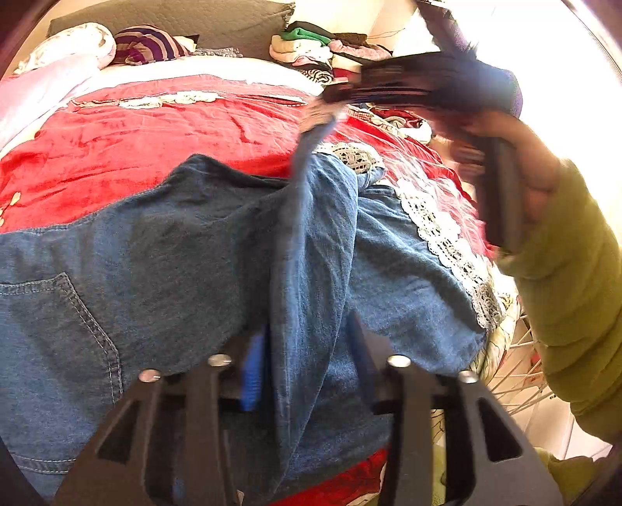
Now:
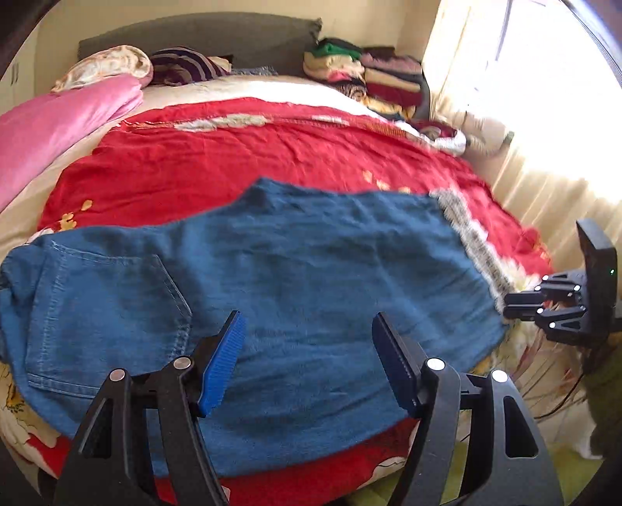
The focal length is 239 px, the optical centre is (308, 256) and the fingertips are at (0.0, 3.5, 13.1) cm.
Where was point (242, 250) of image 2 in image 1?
[159, 250]
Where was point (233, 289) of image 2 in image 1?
[157, 305]
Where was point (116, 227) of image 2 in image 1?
[29, 228]
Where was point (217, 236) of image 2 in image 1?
[129, 235]
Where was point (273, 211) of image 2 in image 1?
[203, 198]
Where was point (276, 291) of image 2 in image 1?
[211, 299]
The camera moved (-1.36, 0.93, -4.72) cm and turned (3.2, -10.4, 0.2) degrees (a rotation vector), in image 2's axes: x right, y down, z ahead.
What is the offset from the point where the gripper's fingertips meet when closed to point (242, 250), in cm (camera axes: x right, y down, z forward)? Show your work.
Same point in image 1: (159, 250)
Lens distortion: too large to triangulate
Depth by eye ≈ 17.8 cm
Right of the camera ≈ -5.1 cm
Down from the camera ≈ -0.5 cm
Offset = (right, down, depth) - fingertips = (-5.1, -0.5, 17.8) - (0.0, 3.5, 13.1) = (-5.1, -4.0, 4.7) cm
Between the fingers? no
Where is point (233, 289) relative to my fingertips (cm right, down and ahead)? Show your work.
Same point in image 1: (157, 305)
Lens distortion: too large to triangulate
Depth by eye ≈ 15.4 cm
Right of the camera ≈ -5.0 cm
Down from the camera ≈ 2.2 cm
Offset = (right, down, depth) - fingertips = (-5.0, 2.2, 15.4) - (0.0, 3.5, 13.1) = (-5.0, -1.3, 2.3) cm
Between the fingers? no
